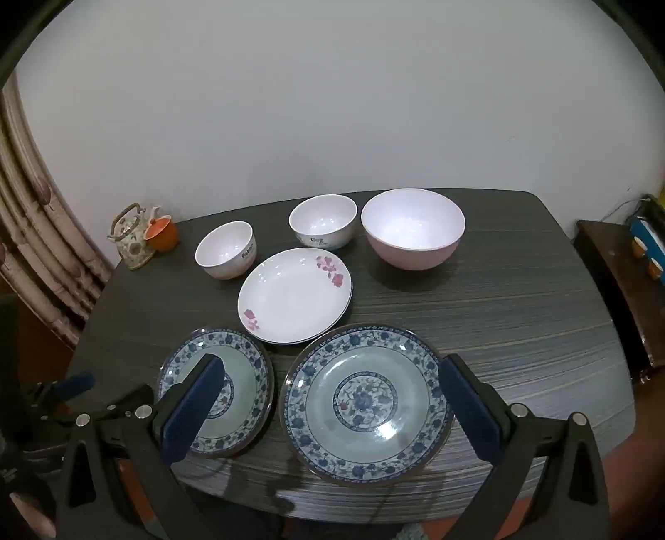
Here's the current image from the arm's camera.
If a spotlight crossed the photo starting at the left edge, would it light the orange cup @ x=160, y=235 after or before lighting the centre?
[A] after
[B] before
B
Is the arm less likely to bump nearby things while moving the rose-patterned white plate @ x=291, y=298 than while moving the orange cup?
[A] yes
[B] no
B
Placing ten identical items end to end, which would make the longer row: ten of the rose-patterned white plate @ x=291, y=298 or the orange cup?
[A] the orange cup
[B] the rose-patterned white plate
B
